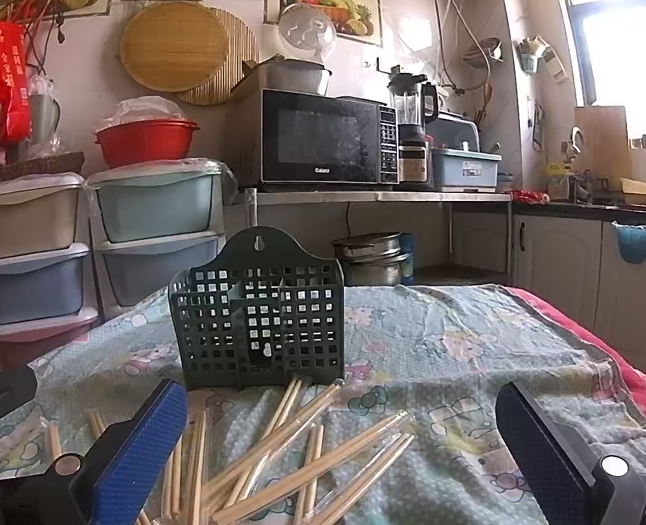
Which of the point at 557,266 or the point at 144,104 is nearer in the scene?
the point at 144,104

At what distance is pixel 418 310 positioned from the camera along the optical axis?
621 mm

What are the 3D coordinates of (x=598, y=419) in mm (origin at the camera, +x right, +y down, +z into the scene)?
(245, 139, 252)

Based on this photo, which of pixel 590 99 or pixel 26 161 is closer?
pixel 26 161

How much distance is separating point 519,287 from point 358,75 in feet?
3.858

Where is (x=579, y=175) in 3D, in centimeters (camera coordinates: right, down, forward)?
(127.3, -45.1, 155.1)

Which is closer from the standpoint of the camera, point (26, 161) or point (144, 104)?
point (26, 161)

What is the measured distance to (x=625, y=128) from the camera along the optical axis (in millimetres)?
1405

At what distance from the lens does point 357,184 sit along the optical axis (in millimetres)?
1122

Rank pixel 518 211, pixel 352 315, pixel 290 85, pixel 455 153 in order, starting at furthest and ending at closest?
pixel 518 211 > pixel 455 153 > pixel 290 85 > pixel 352 315

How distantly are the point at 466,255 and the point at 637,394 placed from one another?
1571 mm

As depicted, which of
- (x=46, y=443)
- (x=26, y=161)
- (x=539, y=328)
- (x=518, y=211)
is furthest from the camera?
(x=518, y=211)

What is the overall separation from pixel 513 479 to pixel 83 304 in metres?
0.977

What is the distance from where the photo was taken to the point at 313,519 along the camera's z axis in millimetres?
189

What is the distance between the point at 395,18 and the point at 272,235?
1.685 metres

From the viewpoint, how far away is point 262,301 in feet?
1.192

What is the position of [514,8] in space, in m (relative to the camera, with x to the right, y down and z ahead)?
(1.069, -1.479, 1.615)

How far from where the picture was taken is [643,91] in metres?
1.315

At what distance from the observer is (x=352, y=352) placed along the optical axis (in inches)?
18.21

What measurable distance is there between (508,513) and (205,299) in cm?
32.0

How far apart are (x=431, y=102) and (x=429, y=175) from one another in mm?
290

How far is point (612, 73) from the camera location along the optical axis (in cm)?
145.4

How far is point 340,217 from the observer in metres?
1.521
